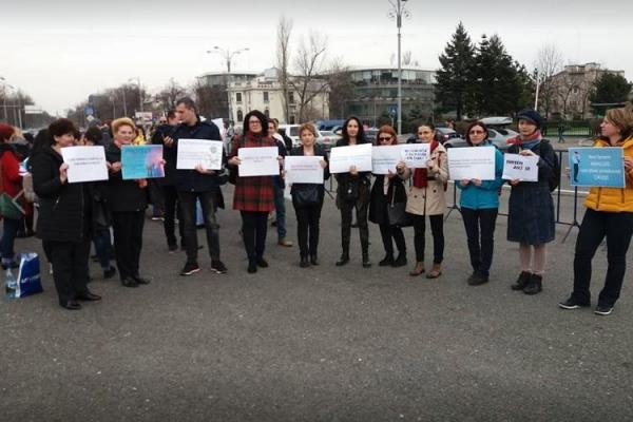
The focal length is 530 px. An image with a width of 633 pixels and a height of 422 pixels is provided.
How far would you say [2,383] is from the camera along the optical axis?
4.09 meters

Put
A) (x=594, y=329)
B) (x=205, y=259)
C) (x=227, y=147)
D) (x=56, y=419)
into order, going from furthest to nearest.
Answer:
(x=227, y=147) > (x=205, y=259) > (x=594, y=329) > (x=56, y=419)

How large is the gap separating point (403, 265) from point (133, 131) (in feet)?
12.7

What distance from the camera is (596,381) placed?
3936mm

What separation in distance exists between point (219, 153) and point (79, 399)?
11.9ft

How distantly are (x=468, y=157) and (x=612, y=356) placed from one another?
8.48 feet

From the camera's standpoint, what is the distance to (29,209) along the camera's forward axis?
7520 millimetres

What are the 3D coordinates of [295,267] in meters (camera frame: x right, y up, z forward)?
(-0.28, -0.77, 7.27)

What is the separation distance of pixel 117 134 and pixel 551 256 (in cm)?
601

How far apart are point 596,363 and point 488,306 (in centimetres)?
141

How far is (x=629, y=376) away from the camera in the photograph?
3994 mm

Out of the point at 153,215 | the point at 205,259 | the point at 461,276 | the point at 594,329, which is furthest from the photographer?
the point at 153,215

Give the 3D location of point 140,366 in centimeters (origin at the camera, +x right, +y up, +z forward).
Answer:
(-142, -126, 432)

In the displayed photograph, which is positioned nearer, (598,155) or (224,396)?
(224,396)

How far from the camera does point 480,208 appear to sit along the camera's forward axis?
20.0 feet

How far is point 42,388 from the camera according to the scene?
157 inches

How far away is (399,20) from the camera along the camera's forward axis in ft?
109

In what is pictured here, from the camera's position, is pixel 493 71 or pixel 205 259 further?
pixel 493 71

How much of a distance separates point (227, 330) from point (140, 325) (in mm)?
903

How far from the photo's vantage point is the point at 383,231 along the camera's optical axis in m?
7.07

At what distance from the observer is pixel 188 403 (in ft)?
12.2

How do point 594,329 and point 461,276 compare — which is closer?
point 594,329

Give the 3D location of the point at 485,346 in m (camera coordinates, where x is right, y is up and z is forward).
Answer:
(1.45, -1.16, 4.57)
